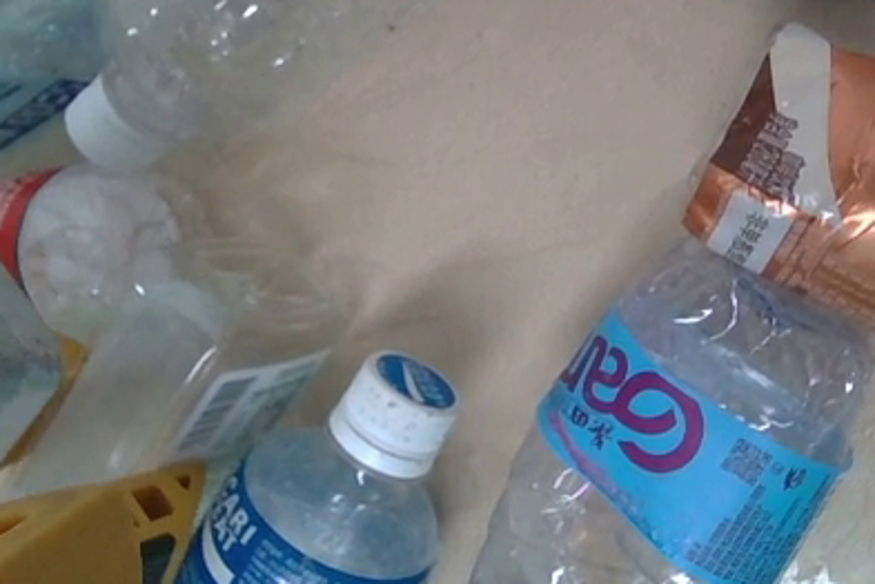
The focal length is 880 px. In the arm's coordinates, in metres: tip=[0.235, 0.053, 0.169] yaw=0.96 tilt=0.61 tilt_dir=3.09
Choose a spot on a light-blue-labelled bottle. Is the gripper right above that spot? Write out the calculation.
Light-blue-labelled bottle: pixel (675, 473)
Going straight down, the gripper lands at: (733, 383)
Error right in the image ≈ -0.013 m
Error up in the image ≈ -0.021 m
Image right, in the arm's axes = (cos(yaw), sin(yaw)) = (cos(0.96), sin(0.96)) = (0.574, 0.819)
Image up, in the arm's axes = (-sin(yaw), cos(yaw)) = (-0.819, 0.574)
Move = error right × image right + error up × image up = -0.013 × (0.574, 0.819) + (-0.021) × (-0.819, 0.574) = (0.010, -0.023) m
Target = tip + move = (0.235, 0.053) + (0.010, -0.023) = (0.245, 0.030) m
Distance to move = √(0.010² + (-0.023)²) = 0.025 m
Lined up (within 0.02 m)? 0.025 ≥ 0.02, so no
